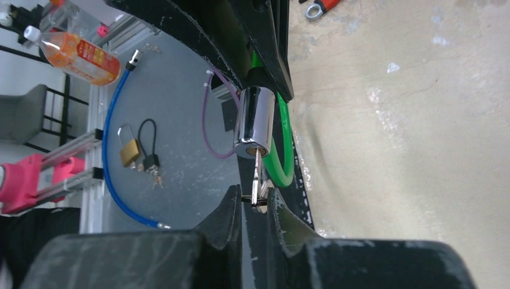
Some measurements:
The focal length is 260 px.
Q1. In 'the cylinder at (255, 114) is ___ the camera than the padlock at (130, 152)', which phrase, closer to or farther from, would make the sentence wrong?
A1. farther from

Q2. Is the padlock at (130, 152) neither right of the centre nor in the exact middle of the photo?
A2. yes

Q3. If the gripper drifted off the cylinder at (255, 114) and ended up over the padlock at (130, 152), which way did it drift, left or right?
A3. left

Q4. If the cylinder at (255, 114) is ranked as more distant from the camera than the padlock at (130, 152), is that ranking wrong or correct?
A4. wrong

